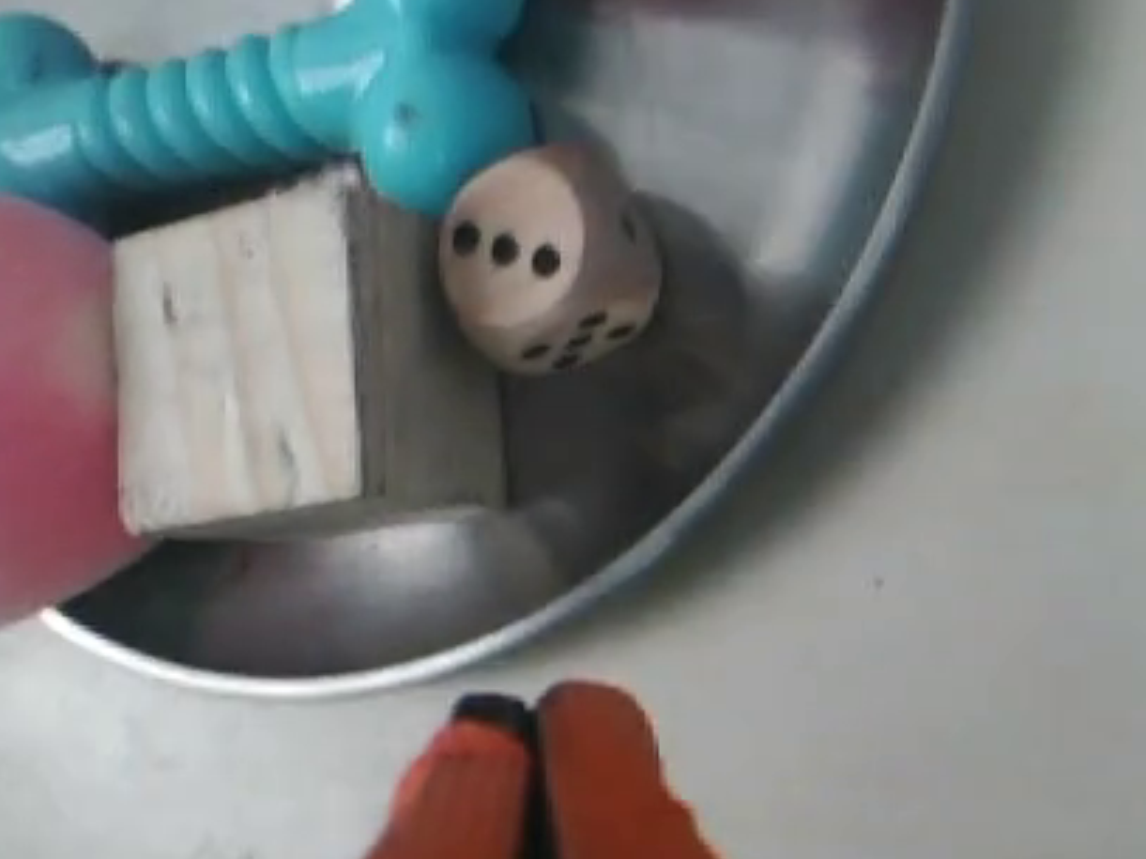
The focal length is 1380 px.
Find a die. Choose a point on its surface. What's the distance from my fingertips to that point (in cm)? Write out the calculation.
Where the fingertips would meet: pixel (535, 794), depth ≈ 12.0 cm
Die: pixel (550, 246), depth ≈ 22.7 cm
Ahead = object depth - fingertip depth = 22.7 - 12.0 = 10.7 cm
Right of the fingertips ≈ 0.2 cm
Down from the fingertips ≈ -6.1 cm
Straight-line distance = √(ahead² + right² + down²) = √(10.7² + 0.2² + (-6.1)²) = 12.3 cm
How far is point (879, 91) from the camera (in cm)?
23.2
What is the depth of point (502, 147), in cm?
24.6
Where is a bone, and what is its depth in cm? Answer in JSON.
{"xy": [392, 83], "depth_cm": 24.6}
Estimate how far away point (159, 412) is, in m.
0.24
